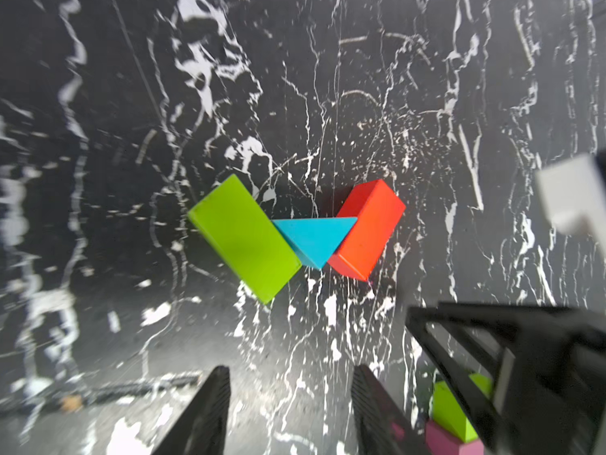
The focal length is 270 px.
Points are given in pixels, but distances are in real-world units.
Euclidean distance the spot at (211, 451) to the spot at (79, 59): 17.1 centimetres
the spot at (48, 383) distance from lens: 12.5 centimetres
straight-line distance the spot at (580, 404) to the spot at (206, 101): 21.2 centimetres
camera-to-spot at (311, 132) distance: 18.9 centimetres
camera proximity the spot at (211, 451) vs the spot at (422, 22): The spot at (211, 451)
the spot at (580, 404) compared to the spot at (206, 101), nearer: The spot at (580, 404)
